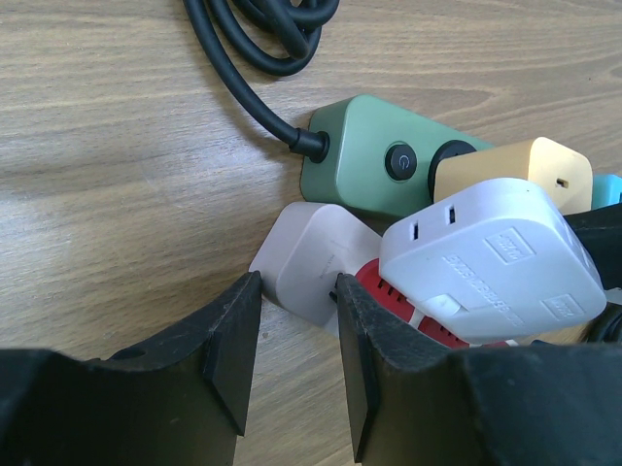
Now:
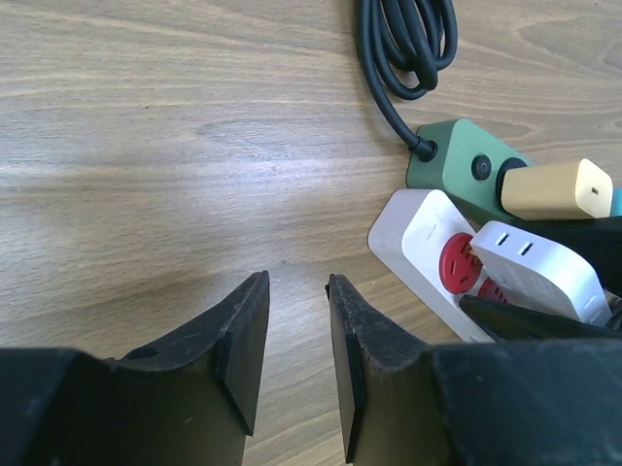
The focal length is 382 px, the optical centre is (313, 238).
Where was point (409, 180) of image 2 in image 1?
[303, 189]
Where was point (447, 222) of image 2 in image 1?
[351, 249]
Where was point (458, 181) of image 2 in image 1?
[364, 186]
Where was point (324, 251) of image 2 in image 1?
[175, 309]
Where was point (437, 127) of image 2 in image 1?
[329, 111]
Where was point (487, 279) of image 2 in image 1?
[424, 317]
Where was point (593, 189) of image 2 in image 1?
[559, 181]
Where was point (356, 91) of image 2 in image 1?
[198, 73]
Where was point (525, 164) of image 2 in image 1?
[472, 148]
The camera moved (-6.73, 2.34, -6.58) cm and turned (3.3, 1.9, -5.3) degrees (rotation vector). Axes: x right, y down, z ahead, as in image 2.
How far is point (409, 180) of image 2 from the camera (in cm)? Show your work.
In image 1: (303, 189)
Lens distortion: small
With the camera's turn undone = (303, 189) rotated by (-3.3, -1.9, 5.3) degrees = (294, 210)
Disparity in x = 294 - 409 = -115 px
Pixels from centre = 294 - 313 = -19 px
Depth = (focal length · move right - pixels from centre · move ahead) / disparity = (382 · (-6.73) - (-19) · (-6.58)) / (-115) = (-2570.86 - 125.02) / (-115) = -2695.88 / (-115) = 23.4 cm
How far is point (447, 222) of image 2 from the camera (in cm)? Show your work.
In image 1: (351, 249)
Lens distortion: small
With the camera's turn undone = (351, 249) rotated by (-3.3, -1.9, 5.3) degrees = (336, 274)
Disparity in x = 336 - 447 = -111 px
Pixels from centre = 336 - 313 = 23 px
Depth = (focal length · move right - pixels from centre · move ahead) / disparity = (382 · (-6.73) - 23 · (-6.58)) / (-111) = (-2570.86 - (-151.34)) / (-111) = -2419.52 / (-111) = 21.8 cm
